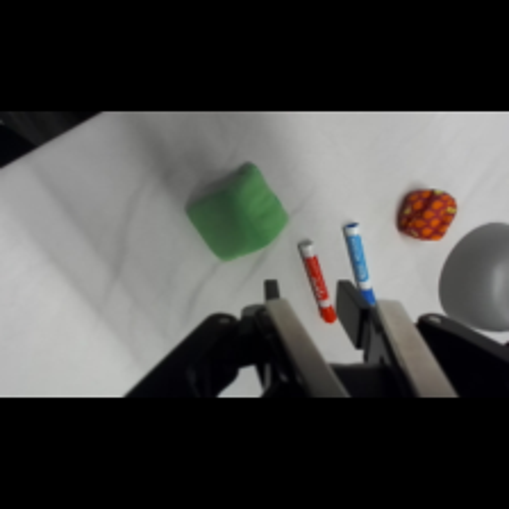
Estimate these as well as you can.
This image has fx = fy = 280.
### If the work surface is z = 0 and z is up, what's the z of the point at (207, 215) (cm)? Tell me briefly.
The point at (207, 215) is 1.9 cm above the work surface.

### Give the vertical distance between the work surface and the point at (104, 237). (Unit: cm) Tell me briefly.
The point at (104, 237) is 0.0 cm above the work surface.

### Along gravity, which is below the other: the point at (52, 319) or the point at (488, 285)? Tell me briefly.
Of the point at (52, 319) and the point at (488, 285), the point at (52, 319) is lower.

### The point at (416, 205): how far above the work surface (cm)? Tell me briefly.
Relative to the work surface, the height of the point at (416, 205) is 2.8 cm.

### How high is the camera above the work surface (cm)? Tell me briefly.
The lens's height over the work surface is 33.2 cm.

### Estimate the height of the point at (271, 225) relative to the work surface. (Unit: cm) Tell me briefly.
Relative to the work surface, the height of the point at (271, 225) is 3.3 cm.

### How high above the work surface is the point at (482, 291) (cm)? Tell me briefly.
Measured up from the work surface, the point at (482, 291) is at 4.1 cm.

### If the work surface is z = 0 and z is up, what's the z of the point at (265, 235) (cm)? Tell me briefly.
Relative to the work surface, the height of the point at (265, 235) is 4.2 cm.

